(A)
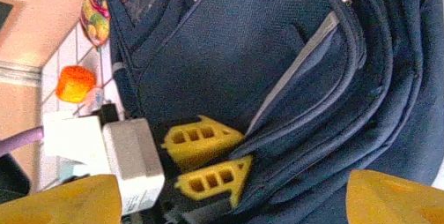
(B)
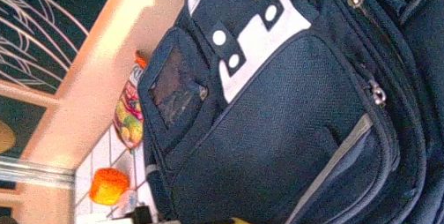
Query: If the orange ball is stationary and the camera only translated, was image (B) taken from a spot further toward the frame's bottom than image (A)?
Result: no
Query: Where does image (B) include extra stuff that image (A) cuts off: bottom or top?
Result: top
